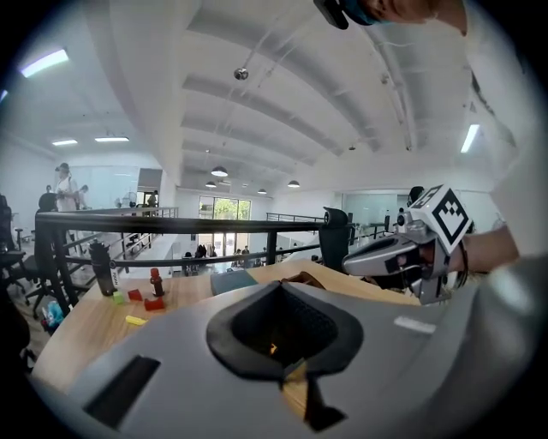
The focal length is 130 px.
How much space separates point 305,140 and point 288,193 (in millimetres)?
3197

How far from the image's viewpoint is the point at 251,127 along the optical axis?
3.592 metres

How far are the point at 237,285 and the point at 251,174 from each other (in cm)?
674.5

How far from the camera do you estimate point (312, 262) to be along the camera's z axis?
2.855ft

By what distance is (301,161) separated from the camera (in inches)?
209.83

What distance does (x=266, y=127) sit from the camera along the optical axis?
3566mm

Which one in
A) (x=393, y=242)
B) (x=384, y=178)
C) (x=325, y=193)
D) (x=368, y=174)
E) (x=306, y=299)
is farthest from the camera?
(x=325, y=193)

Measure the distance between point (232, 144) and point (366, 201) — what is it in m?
5.906

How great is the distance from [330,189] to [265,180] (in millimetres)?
3575

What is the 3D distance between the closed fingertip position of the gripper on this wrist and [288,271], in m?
0.662

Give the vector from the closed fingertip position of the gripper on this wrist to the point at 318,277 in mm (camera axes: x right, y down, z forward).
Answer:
(226, 270, 534)

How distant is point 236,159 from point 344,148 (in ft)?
14.242

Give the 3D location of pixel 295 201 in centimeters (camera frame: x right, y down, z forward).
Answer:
(108.4, -82.5, 661.1)

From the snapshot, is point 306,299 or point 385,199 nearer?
point 306,299

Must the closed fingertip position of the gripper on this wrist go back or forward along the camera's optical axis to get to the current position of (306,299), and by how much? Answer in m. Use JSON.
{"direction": "back", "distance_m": 0.036}

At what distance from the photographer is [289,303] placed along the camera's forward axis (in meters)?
0.085

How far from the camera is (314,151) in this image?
15.750ft

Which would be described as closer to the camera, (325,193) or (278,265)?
(278,265)

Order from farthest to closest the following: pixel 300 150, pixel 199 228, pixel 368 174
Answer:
pixel 300 150, pixel 368 174, pixel 199 228

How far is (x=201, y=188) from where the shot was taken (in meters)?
5.894

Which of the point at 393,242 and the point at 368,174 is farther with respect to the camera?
the point at 368,174

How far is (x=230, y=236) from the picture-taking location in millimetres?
7050

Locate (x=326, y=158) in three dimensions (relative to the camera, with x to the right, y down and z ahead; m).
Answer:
(2.271, -2.622, 5.158)

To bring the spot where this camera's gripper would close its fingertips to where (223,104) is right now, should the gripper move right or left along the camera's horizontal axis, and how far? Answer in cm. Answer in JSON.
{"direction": "left", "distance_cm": 134.2}

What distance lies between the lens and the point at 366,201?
4857 millimetres

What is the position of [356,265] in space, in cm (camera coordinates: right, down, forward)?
(11.9, 6.9, 16.4)

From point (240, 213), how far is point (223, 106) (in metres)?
4.862
